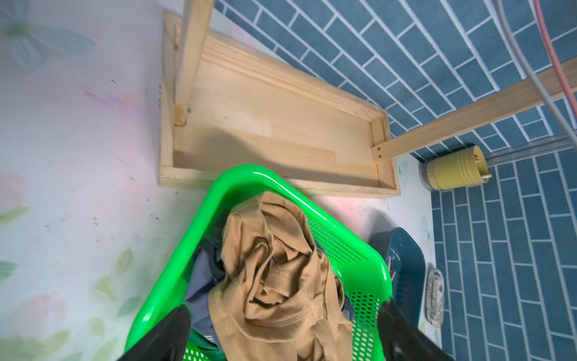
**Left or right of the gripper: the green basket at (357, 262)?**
right

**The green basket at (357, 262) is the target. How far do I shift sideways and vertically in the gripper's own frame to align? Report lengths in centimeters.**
right 14.8 / down 20.2

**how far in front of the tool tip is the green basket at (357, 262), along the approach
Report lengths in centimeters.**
23.2

